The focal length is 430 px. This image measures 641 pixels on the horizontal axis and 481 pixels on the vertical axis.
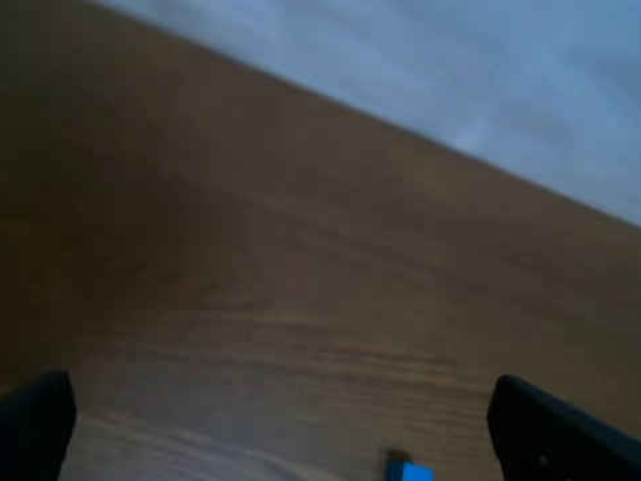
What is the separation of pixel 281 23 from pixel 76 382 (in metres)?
0.38

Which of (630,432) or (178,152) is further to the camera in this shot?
(630,432)

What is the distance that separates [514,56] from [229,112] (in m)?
0.29

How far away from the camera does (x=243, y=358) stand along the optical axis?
0.36 m

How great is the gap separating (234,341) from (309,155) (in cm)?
21.3

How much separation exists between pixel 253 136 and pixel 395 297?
0.719 feet

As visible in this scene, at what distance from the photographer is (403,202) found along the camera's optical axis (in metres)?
0.49

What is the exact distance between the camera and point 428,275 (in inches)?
18.22

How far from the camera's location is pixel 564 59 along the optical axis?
429mm

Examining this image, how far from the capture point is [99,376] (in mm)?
314

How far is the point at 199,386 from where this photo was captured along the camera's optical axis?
1.111ft

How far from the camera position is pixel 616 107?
0.47 m

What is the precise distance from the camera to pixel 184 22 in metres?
0.46

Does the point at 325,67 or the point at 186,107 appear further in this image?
the point at 325,67

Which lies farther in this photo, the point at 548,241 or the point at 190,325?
the point at 548,241

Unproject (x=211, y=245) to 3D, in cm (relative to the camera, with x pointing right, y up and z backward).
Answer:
(-10.0, -0.4, -38.7)

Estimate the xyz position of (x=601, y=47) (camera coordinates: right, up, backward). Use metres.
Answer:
(0.251, 0.174, -0.414)
